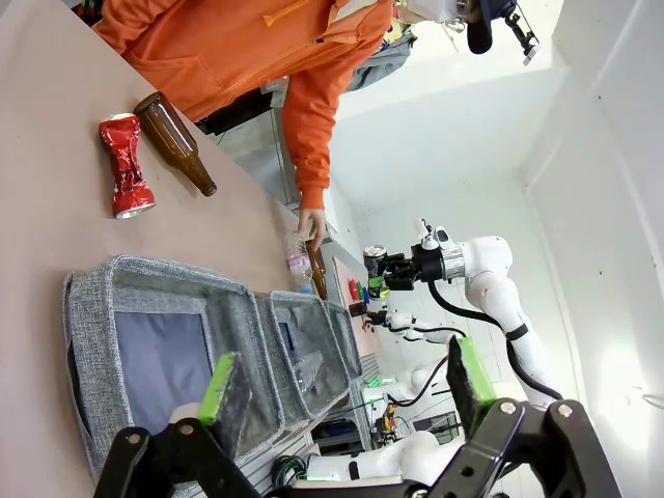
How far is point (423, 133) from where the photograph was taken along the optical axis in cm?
270.5

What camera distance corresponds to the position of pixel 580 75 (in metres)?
2.00

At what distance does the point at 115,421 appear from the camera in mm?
246

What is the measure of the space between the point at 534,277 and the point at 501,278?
99.72 inches

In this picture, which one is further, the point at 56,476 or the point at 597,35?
the point at 597,35

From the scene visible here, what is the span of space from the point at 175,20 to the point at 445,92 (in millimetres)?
2224

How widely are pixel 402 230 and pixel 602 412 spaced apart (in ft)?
7.96

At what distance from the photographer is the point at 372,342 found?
2.56m

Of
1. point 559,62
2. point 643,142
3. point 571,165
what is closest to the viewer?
point 643,142

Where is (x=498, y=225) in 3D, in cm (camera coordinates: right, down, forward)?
(149.8, -25.9, 315.9)

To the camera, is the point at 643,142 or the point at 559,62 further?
the point at 559,62

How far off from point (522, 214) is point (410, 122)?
1.41 metres

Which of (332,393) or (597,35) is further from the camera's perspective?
(597,35)

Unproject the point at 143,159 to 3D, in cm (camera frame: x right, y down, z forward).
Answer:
(-26.4, -13.3, 47.1)

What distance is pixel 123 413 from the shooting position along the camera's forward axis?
0.800ft

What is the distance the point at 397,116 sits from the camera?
8.331ft

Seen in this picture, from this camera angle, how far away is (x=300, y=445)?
1.03m

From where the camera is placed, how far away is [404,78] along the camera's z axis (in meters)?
2.24

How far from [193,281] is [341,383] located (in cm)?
49.5

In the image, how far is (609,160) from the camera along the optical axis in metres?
1.97

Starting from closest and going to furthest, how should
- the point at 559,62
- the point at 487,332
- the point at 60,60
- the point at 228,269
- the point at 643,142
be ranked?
the point at 60,60 < the point at 228,269 < the point at 643,142 < the point at 559,62 < the point at 487,332

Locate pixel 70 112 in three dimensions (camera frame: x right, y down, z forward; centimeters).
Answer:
(-30.0, -16.3, 33.6)

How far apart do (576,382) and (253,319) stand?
3156 millimetres
